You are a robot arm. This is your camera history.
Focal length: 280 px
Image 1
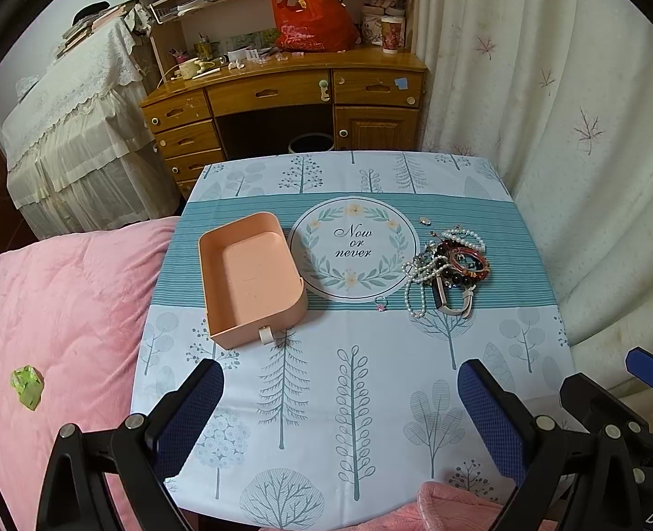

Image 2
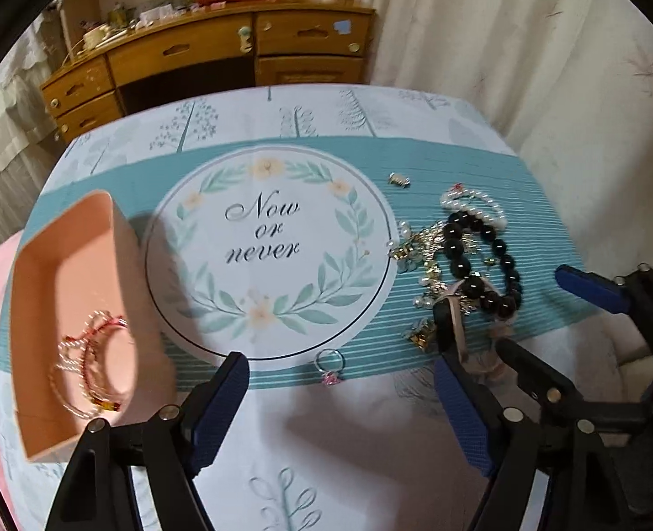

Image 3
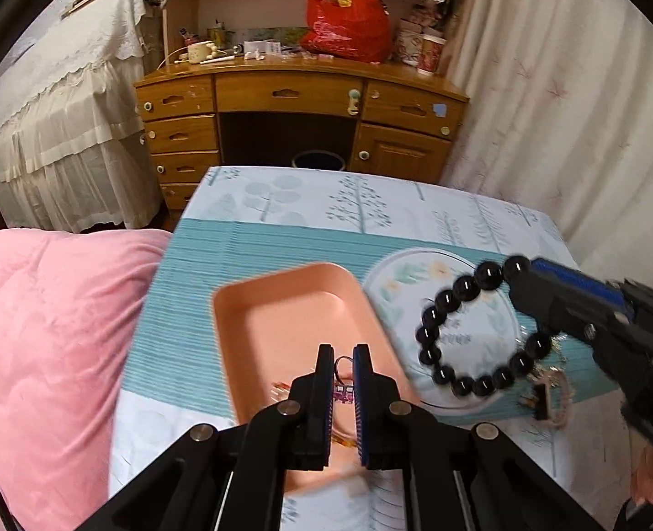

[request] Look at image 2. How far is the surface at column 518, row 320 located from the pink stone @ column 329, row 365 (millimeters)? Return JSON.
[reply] {"estimate_mm": 155}
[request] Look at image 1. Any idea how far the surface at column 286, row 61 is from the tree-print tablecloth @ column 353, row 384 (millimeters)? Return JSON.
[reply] {"estimate_mm": 1100}
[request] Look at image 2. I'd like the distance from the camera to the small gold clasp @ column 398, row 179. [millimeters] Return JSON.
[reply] {"estimate_mm": 239}
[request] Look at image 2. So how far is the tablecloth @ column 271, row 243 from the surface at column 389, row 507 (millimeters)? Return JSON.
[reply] {"estimate_mm": 195}
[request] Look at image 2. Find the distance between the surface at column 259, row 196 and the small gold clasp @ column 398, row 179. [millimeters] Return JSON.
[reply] {"estimate_mm": 122}
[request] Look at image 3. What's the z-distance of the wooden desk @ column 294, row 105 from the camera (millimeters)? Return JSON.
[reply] {"estimate_mm": 820}
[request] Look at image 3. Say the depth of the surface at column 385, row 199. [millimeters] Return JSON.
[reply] {"estimate_mm": 402}
